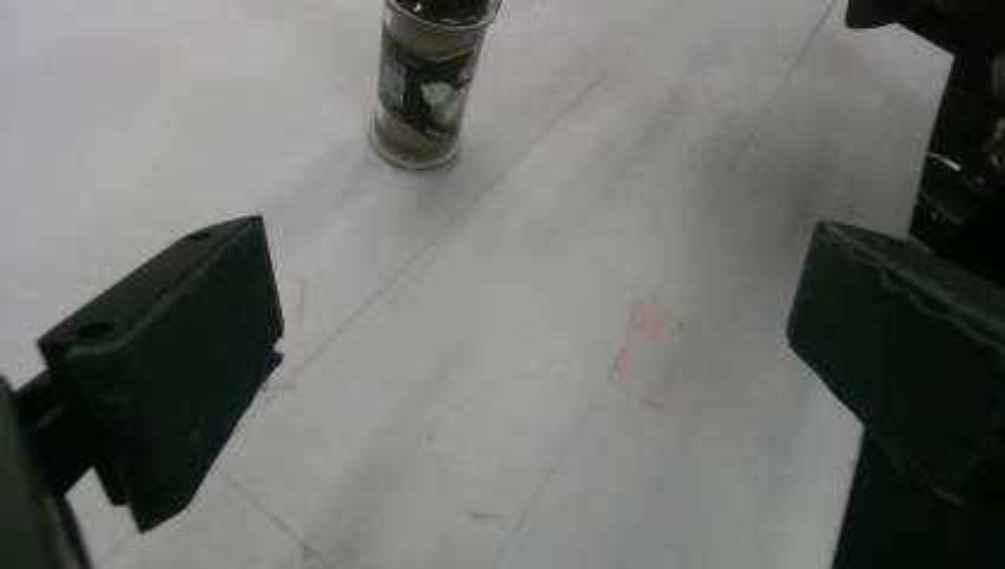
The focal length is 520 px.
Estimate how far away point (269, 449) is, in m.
0.164
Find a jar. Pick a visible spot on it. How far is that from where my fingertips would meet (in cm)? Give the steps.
Where the fingertips would meet: pixel (525, 262), depth ≈ 10.8 cm
Jar: pixel (434, 29), depth ≈ 16.9 cm
Ahead = object depth − fingertip depth = 16.9 − 10.8 = 6.1 cm
Right of the fingertips ≈ -2.7 cm
Down from the fingertips ≈ -7.9 cm
Total distance = √(ahead² + right² + down²) = √(6.1² + (-2.7)² + (-7.9)²) = 10.3 cm
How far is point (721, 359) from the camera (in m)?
0.225
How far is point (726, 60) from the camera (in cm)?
34.0
